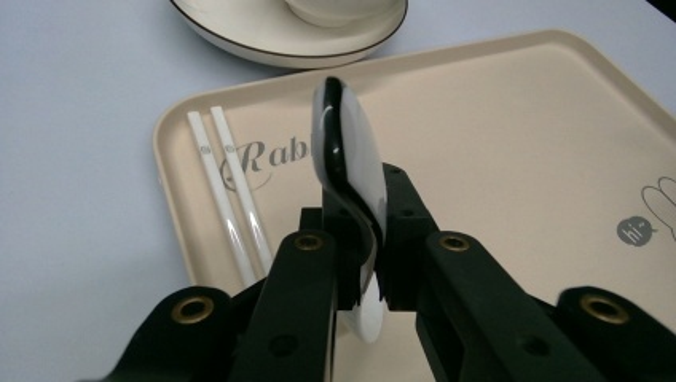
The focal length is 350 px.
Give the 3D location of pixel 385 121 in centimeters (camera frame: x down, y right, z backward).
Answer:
(-4.8, 3.2, -23.8)

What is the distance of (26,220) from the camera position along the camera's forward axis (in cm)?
16.5

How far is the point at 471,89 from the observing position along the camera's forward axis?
0.273 m

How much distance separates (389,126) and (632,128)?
221 mm

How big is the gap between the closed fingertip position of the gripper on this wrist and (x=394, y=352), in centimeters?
9.5

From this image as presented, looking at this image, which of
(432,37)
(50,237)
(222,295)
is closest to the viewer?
(222,295)

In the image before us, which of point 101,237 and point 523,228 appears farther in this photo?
point 523,228

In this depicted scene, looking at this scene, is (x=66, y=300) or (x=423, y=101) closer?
(x=66, y=300)

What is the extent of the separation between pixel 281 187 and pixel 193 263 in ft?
0.206

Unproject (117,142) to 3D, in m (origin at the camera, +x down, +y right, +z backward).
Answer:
(-0.028, -0.126, -0.196)

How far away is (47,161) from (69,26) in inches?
4.44

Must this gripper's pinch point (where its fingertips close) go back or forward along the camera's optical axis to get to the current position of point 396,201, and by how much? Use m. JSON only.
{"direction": "back", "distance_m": 0.020}

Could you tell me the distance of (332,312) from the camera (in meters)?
0.062

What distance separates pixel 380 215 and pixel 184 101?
0.544ft

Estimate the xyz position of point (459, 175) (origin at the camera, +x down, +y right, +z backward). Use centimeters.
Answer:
(-1.0, 8.0, -22.8)

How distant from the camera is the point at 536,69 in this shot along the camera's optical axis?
0.998ft

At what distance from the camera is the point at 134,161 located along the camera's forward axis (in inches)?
7.56

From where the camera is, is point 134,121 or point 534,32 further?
point 534,32

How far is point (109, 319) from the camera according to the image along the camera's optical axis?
0.497 feet

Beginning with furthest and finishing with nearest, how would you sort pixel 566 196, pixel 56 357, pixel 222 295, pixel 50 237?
1. pixel 566 196
2. pixel 50 237
3. pixel 56 357
4. pixel 222 295

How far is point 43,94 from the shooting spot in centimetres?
20.2

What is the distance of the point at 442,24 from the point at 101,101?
10.98 inches

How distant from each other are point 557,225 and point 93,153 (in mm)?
283

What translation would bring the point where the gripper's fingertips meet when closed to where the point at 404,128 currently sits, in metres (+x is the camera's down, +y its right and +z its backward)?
(-0.046, 0.036, -0.127)

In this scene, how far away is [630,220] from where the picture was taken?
23.8 cm

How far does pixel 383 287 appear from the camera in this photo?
88 millimetres

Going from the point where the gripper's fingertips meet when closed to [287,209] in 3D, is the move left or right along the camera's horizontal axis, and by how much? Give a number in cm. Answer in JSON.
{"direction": "left", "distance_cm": 3.8}
